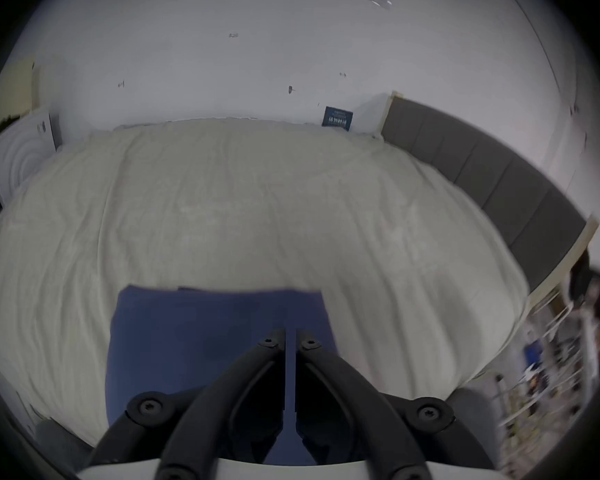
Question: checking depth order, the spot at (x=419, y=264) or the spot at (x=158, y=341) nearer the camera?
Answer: the spot at (x=158, y=341)

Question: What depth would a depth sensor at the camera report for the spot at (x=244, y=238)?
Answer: 10.3 inches

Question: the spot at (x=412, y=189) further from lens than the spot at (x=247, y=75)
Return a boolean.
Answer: false

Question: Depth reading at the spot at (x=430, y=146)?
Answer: 26.4 inches

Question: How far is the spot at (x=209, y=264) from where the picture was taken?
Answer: 8.7 inches

